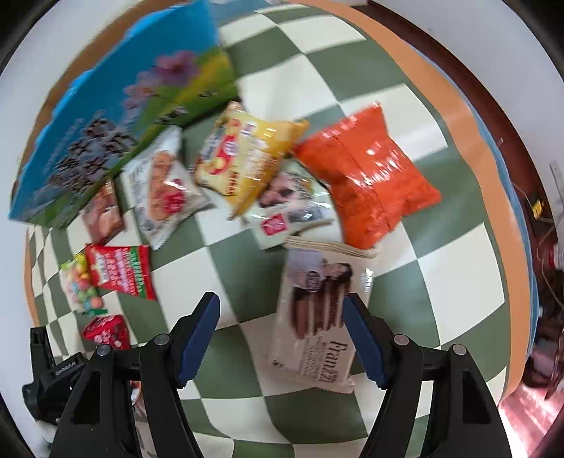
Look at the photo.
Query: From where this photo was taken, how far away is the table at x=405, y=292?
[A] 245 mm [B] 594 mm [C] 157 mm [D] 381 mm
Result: [C] 157 mm
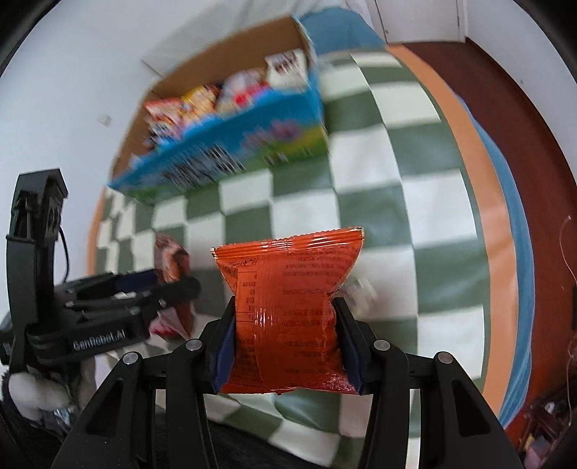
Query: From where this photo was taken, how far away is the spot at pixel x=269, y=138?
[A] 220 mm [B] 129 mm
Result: [A] 220 mm
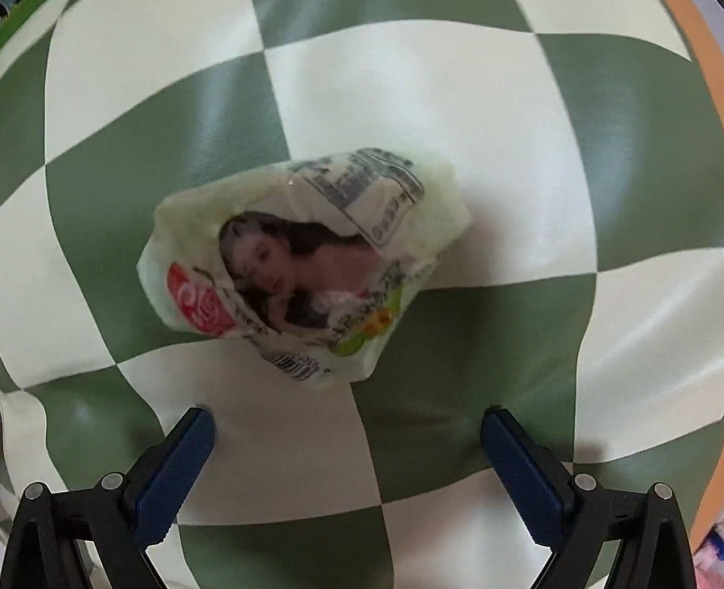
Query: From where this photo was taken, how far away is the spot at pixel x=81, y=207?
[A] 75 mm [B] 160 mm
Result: [A] 75 mm
